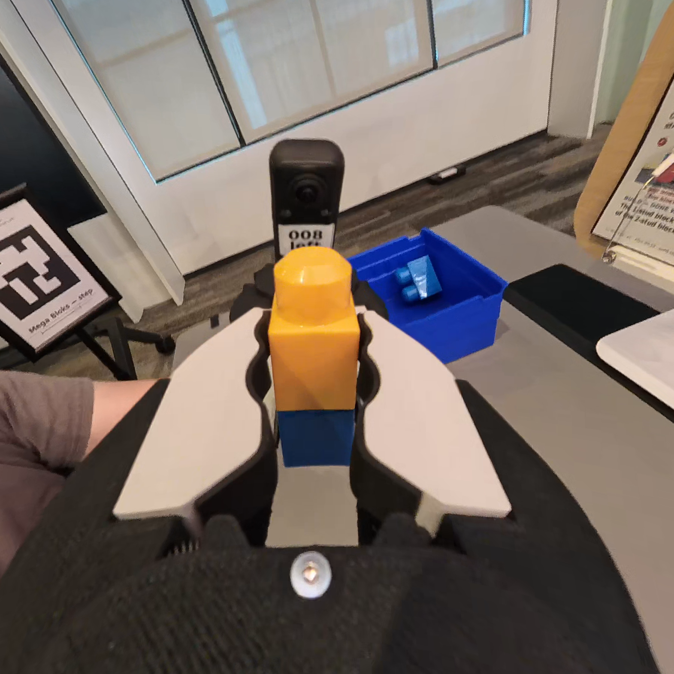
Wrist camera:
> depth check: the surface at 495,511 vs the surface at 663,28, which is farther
Checking the surface at 495,511 against the surface at 663,28, the farther from the camera turns out to be the surface at 663,28.
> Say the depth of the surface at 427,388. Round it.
The surface at 427,388 sits 9 centimetres from the camera.
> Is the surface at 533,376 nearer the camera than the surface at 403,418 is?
no
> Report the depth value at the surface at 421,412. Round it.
The surface at 421,412 appears at a camera distance of 8 centimetres.
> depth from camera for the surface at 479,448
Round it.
The distance from the camera to the surface at 479,448 is 8 centimetres.
